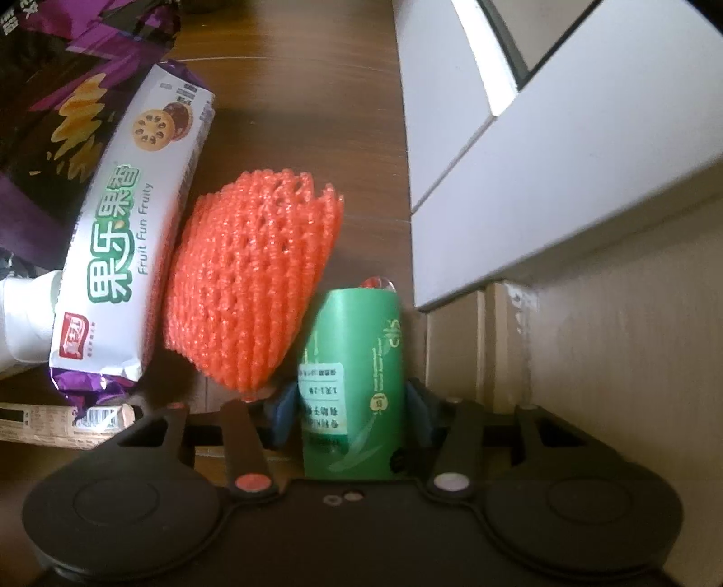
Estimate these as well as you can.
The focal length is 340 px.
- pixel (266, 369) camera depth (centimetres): 13.6
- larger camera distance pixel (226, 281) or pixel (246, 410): pixel (226, 281)
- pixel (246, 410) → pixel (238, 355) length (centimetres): 4.4
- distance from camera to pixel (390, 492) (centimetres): 5.7
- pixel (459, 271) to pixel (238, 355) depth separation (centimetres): 2.4
